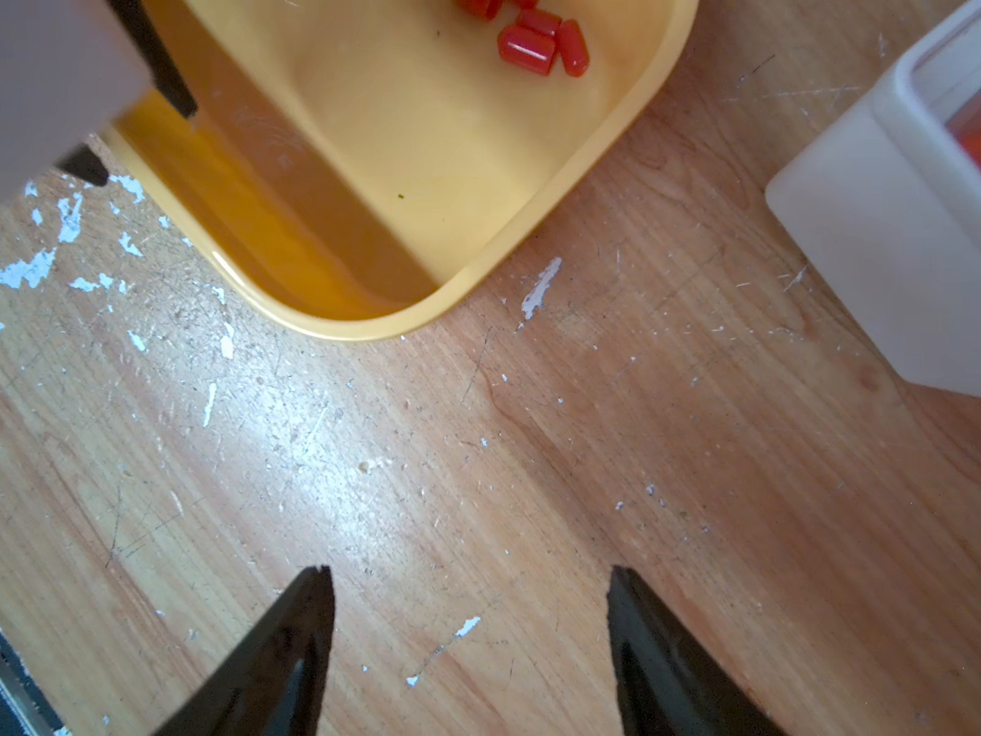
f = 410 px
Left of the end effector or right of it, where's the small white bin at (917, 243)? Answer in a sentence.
The lateral correction needed for the small white bin at (917, 243) is to the right.
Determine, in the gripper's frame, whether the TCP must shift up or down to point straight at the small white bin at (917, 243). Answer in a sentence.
In the tool frame, pointing straight at the small white bin at (917, 243) requires the gripper to move up.
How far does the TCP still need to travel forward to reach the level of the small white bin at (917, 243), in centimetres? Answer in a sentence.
Counting only the direction the gripper points, the small white bin at (917, 243) is ahead of the jaw tips by 5.9 centimetres.
